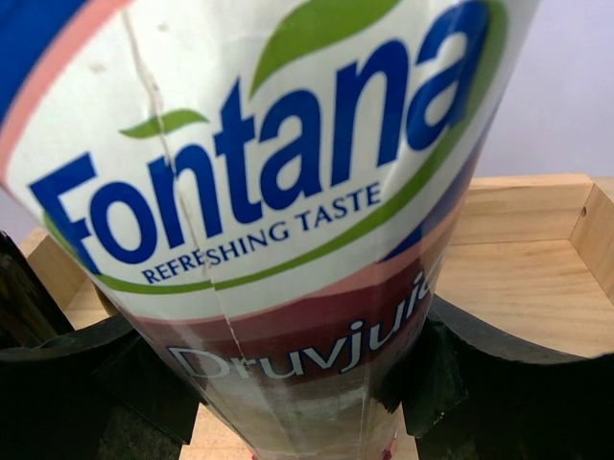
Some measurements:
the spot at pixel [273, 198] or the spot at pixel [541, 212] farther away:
the spot at pixel [541, 212]
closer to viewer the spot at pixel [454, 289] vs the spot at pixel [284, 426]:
the spot at pixel [284, 426]
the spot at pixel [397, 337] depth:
7.6 cm
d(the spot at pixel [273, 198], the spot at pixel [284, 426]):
7.1 cm
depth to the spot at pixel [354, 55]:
4.2 cm
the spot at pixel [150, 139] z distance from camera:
4.5 cm
